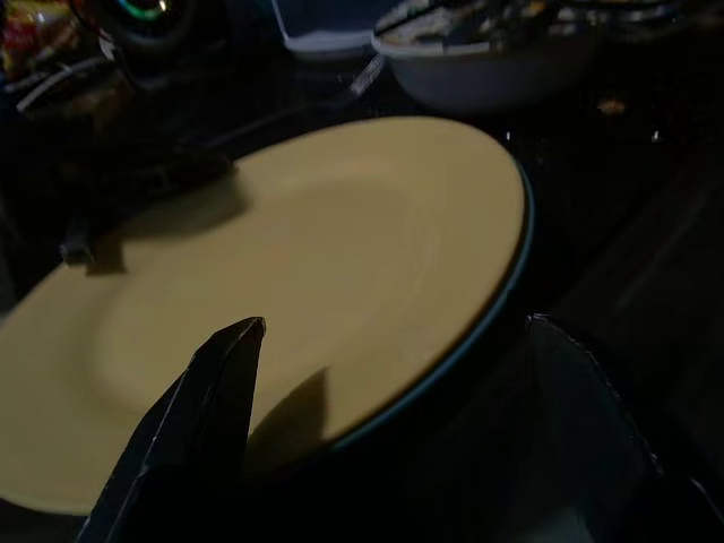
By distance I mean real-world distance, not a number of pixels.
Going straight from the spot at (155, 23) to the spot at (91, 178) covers 34 cm.
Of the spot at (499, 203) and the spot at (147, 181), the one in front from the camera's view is the spot at (499, 203).
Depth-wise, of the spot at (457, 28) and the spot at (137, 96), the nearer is the spot at (457, 28).
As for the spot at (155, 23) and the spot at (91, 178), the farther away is the spot at (155, 23).
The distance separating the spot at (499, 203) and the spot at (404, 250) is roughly 4 cm.
